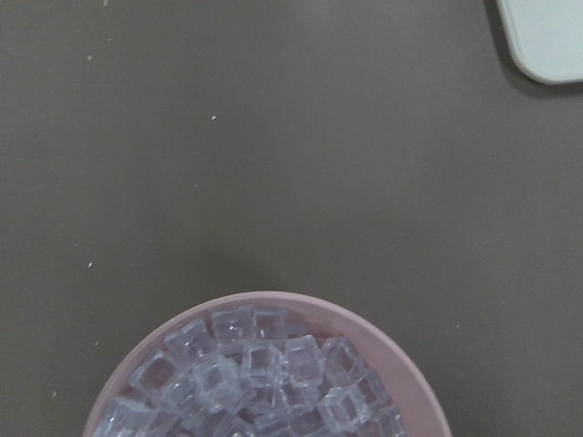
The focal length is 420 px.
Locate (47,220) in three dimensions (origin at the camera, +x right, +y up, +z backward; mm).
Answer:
(-192, 0, -333)

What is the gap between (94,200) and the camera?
13.27 inches

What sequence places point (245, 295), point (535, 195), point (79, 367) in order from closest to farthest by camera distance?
point (245, 295)
point (79, 367)
point (535, 195)

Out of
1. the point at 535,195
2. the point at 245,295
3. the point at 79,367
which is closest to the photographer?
the point at 245,295

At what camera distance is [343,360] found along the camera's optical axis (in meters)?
0.274

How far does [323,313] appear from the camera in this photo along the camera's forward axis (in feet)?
0.816

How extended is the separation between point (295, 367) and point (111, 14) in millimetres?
329

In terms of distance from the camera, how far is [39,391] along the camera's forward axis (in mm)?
312

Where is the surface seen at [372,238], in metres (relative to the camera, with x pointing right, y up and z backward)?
(0.064, -0.014, -0.338)

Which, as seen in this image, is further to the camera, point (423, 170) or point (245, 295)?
point (423, 170)

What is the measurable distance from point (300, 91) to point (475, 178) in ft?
0.534

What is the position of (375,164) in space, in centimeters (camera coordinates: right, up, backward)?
(6.9, 4.7, -34.8)

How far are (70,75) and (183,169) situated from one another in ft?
0.418

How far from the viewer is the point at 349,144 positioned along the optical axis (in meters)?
0.351

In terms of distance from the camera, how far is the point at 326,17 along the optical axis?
370 mm

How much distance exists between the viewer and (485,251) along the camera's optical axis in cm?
33.8

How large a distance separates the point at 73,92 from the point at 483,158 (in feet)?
1.132

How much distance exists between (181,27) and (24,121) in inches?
5.99

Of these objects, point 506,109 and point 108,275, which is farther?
point 506,109

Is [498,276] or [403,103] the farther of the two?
[403,103]

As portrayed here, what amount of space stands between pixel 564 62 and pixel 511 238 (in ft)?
0.543

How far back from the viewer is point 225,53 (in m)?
0.362

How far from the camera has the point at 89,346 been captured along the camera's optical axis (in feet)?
1.044
